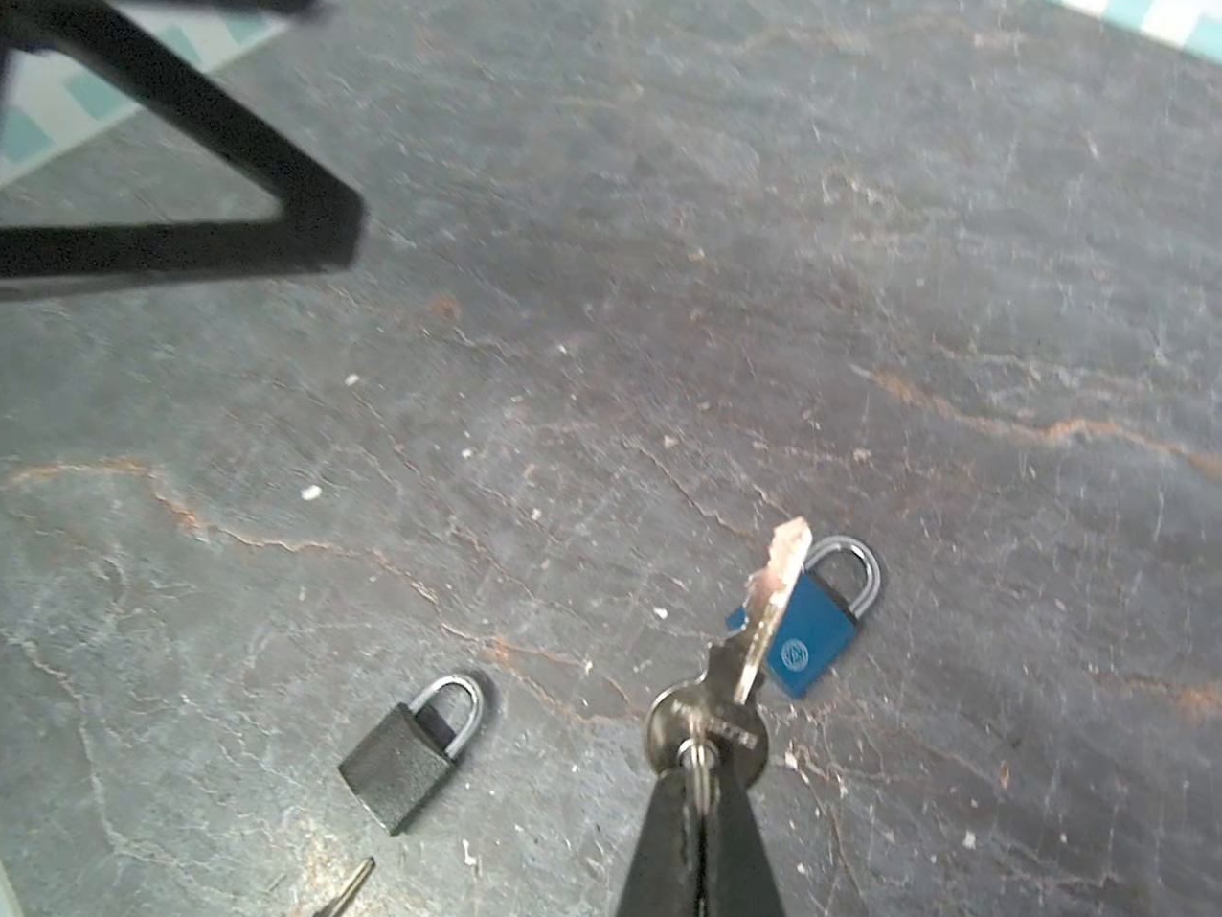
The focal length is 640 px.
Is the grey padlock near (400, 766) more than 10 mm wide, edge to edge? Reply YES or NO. YES
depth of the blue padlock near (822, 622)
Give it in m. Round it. It's about 0.25 m away.
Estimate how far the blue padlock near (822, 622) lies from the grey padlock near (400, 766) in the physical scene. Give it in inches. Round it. Somewhere around 6 in.
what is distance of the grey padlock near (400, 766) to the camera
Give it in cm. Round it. It's about 23 cm away.
